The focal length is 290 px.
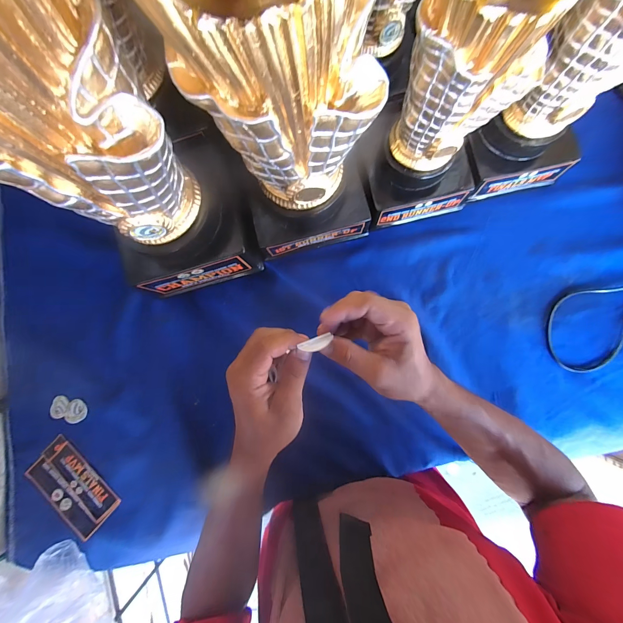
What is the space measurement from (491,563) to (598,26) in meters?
0.456

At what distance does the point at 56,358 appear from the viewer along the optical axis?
17.96 inches

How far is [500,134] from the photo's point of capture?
37.7cm

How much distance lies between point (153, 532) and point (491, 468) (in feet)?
1.532

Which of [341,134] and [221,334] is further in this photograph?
[221,334]

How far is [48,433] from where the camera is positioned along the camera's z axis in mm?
443

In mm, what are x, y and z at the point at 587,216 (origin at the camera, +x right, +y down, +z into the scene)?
(418, -144, 436)

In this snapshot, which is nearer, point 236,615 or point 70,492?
point 236,615

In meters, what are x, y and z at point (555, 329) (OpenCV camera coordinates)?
(0.356, 0.026, 0.419)

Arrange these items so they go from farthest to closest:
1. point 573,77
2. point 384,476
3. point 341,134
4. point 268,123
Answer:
point 384,476 > point 573,77 > point 341,134 > point 268,123

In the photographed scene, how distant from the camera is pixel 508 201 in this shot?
44.7cm

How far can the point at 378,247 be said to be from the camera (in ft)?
1.489

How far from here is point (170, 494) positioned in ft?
1.371

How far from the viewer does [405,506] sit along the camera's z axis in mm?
332

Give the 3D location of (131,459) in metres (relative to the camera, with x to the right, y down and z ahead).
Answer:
(-0.267, 0.220, 0.428)

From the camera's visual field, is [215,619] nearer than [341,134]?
No

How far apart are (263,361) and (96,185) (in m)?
0.190

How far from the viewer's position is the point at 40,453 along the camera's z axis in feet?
1.441

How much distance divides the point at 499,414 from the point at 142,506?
50.0 centimetres

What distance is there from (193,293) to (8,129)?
0.987 feet

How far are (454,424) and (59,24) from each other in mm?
426

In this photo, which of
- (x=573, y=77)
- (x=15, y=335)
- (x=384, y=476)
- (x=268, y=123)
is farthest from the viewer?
(x=15, y=335)

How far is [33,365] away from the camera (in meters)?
0.459
